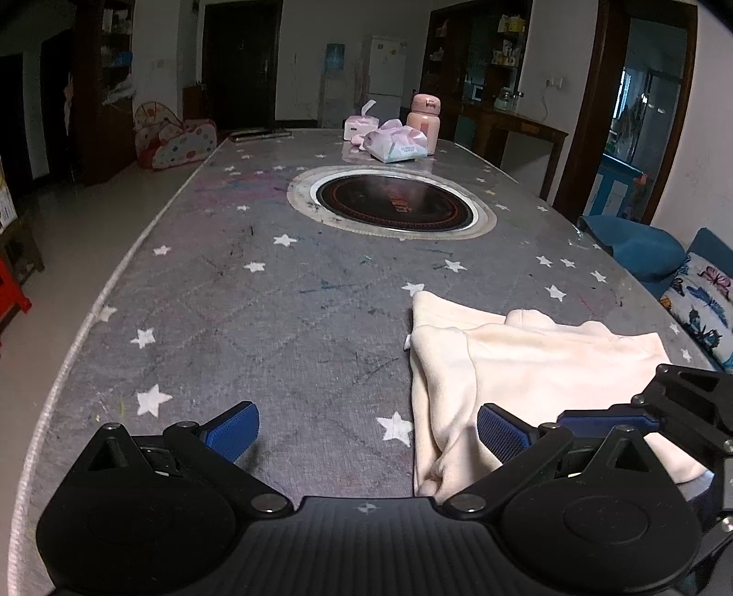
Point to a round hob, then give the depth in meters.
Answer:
(393, 206), 0.471 meters

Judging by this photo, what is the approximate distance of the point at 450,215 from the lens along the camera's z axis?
46.9cm

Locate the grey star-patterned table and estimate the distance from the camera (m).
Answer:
(252,321), 0.253 m

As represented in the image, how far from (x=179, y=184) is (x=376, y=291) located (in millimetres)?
2749

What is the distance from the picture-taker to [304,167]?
1.877 feet

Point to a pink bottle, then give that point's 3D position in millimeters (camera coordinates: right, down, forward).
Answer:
(423, 122), at (127, -465, 686)

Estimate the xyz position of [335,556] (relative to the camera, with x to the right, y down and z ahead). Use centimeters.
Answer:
(-0.6, 3.9, 4.7)

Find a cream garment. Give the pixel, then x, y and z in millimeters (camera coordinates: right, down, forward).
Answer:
(526, 361), at (113, 28, 224)

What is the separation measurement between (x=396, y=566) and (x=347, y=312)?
0.232 metres

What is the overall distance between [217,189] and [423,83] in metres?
4.734

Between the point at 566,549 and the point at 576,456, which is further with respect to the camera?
the point at 576,456

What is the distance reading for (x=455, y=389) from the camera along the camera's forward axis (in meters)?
0.189

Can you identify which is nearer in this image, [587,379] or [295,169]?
[587,379]

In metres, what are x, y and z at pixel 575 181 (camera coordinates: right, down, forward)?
(1.534, -1.049, 2.032)

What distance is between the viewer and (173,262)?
1.002 ft

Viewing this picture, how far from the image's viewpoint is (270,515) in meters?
0.059

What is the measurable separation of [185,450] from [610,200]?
11.748 feet

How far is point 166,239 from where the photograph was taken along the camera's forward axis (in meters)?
0.342

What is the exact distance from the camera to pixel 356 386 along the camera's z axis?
217mm

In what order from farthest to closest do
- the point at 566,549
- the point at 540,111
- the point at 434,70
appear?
1. the point at 434,70
2. the point at 540,111
3. the point at 566,549

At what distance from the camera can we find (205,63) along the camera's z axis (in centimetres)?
310.2
